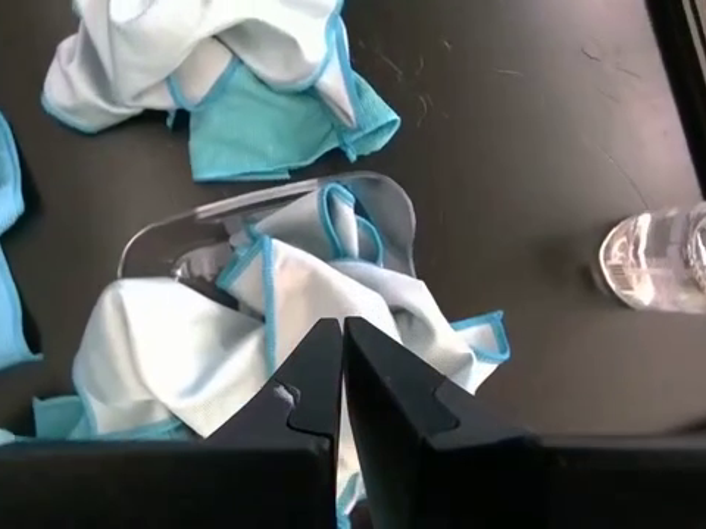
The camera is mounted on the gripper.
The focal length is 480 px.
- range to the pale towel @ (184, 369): 26cm
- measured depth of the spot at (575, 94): 43cm
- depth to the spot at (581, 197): 43cm
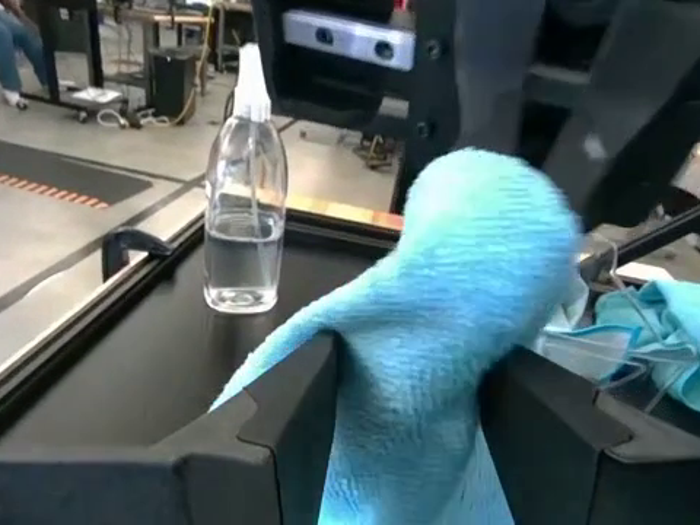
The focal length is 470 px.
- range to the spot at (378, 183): 350cm
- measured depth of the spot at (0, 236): 215cm
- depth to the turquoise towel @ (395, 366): 9cm
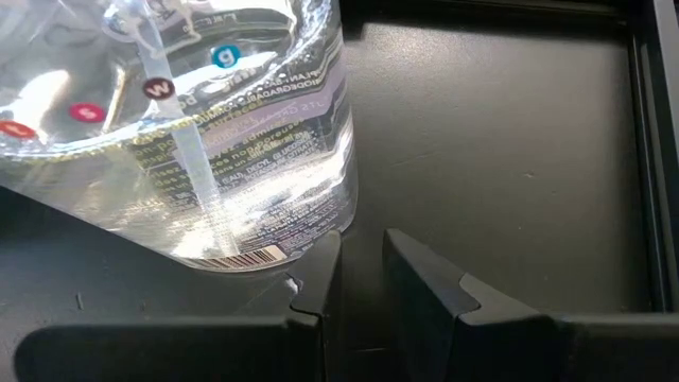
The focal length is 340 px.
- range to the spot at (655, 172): 12cm
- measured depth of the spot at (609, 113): 14cm
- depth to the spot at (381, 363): 11cm
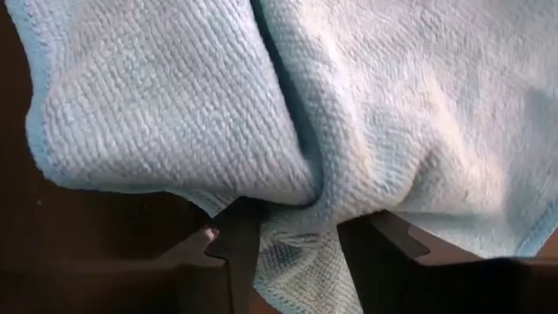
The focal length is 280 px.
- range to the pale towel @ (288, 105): 8cm
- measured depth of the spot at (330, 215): 8cm
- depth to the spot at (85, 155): 7cm
